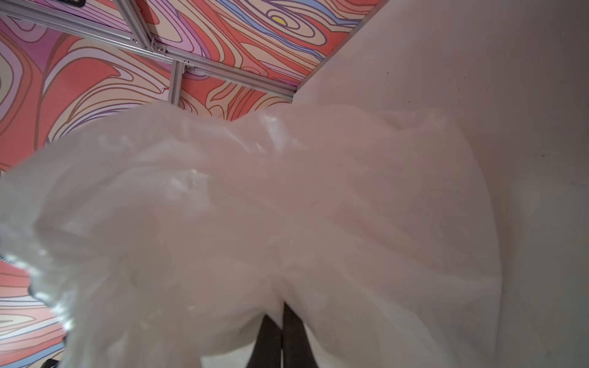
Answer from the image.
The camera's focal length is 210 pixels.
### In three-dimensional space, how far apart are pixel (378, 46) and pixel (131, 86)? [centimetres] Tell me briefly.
Just about 67.8 centimetres.

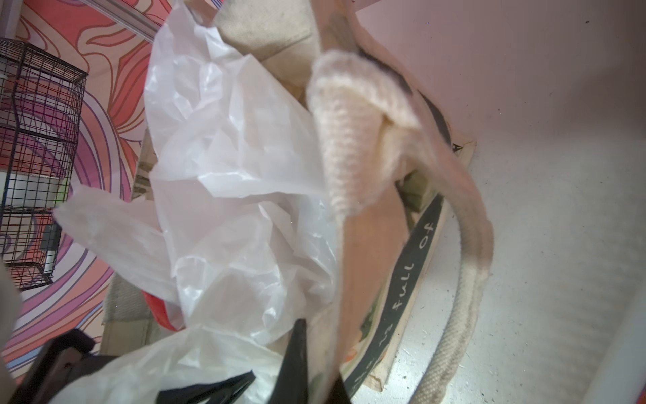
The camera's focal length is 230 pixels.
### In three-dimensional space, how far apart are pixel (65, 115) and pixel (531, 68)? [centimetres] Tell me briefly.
Just about 78.0 centimetres.

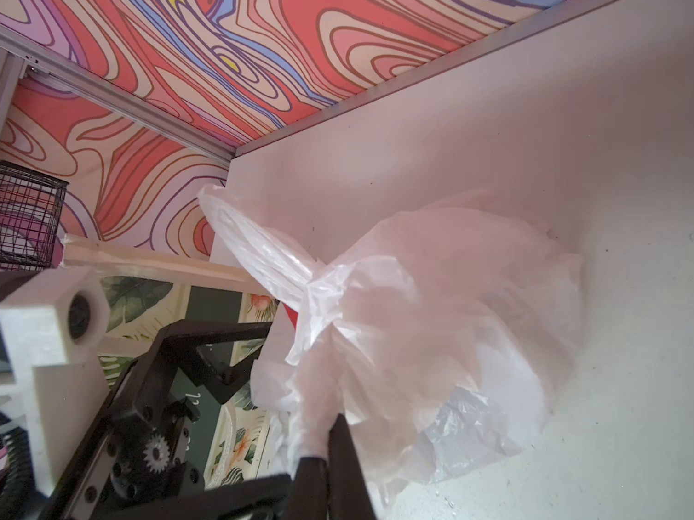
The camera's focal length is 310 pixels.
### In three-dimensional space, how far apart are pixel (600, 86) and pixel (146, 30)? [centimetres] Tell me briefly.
Just about 54.3 centimetres.

